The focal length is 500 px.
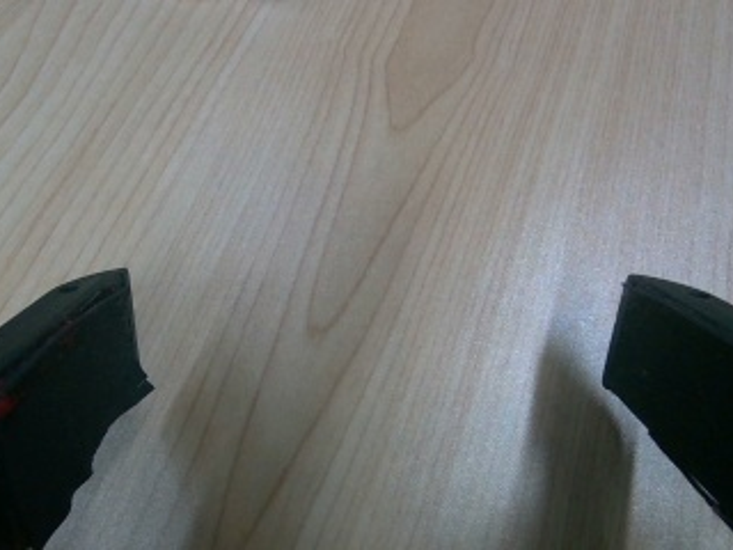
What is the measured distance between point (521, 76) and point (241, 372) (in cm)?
10.8

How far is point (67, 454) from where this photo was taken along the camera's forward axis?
0.067 metres

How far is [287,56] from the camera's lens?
144 millimetres

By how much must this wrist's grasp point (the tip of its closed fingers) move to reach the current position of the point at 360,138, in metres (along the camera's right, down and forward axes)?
(-0.002, -0.044, 0.018)

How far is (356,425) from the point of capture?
0.102 metres

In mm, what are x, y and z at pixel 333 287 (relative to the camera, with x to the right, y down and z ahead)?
(-8, 3, 115)

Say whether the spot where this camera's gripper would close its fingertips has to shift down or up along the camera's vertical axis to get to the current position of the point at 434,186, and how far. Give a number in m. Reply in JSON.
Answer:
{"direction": "up", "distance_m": 0.030}

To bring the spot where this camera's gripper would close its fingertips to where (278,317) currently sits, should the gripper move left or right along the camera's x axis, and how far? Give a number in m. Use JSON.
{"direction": "left", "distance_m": 0.020}

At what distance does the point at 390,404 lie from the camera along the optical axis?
104mm

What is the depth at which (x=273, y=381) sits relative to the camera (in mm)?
106

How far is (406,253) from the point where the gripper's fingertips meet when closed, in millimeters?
16

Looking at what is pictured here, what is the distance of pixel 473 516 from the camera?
9.6 centimetres

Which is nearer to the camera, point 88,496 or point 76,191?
point 88,496

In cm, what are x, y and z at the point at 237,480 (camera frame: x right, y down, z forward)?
(-2.6, 4.1, 9.7)

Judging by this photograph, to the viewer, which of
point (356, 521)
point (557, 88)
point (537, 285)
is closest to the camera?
point (356, 521)

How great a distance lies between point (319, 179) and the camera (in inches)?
4.98

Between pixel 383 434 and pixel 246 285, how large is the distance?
0.149 feet

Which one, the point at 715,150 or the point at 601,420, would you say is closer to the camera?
the point at 601,420

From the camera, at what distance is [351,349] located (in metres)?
0.109

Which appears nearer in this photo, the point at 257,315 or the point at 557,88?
the point at 257,315

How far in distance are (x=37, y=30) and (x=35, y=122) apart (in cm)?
3.9

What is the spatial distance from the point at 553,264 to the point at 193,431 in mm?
88

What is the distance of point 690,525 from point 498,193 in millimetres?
77

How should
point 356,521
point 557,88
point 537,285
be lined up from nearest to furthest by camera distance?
point 356,521 → point 537,285 → point 557,88

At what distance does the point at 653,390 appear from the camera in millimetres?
82

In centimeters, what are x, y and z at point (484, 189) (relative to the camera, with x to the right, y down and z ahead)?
(2.9, -2.1, 12.5)

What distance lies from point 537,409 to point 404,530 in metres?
0.036
